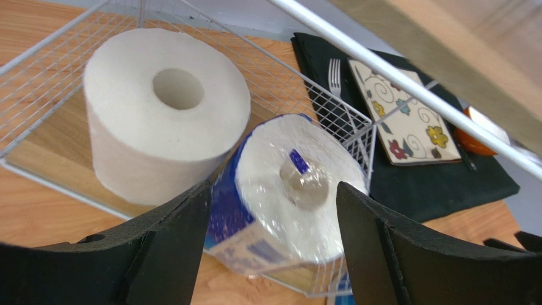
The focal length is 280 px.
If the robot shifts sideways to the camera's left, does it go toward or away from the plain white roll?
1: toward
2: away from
1

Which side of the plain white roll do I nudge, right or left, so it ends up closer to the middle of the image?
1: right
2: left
2

